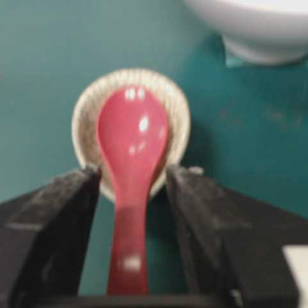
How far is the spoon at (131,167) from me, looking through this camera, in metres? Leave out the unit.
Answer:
0.205
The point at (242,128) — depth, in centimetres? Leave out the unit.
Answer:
25.0
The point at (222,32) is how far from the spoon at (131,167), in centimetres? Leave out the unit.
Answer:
10.4
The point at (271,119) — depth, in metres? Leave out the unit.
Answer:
0.254
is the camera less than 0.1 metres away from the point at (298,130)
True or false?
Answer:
False
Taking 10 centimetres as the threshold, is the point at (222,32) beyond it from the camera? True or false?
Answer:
True
